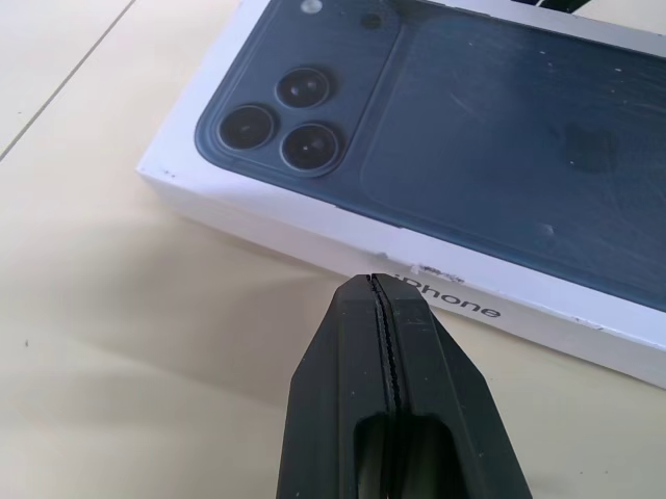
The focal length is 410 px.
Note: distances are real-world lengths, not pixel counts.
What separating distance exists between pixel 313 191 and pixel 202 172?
0.101ft

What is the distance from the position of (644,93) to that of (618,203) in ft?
0.117

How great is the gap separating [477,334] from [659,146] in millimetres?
69

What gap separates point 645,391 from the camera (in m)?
0.111

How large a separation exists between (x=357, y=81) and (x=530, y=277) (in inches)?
2.71

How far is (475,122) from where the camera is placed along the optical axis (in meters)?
0.108

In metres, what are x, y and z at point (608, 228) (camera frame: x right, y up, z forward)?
(0.066, 0.006, 0.097)

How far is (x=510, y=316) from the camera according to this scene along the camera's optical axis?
0.100m

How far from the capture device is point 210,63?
0.392ft

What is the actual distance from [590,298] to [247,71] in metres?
0.107

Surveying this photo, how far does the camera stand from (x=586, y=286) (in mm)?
92

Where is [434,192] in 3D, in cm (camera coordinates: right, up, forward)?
(2.5, 1.4, 10.1)

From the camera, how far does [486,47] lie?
0.384 ft

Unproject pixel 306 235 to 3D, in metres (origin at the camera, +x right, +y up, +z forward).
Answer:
(-0.007, 0.004, 0.104)

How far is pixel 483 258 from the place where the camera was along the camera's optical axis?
0.095 meters

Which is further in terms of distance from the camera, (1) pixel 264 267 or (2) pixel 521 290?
(1) pixel 264 267

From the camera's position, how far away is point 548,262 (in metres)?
0.093

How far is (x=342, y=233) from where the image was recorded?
9.9 centimetres

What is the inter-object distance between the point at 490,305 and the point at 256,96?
83 millimetres
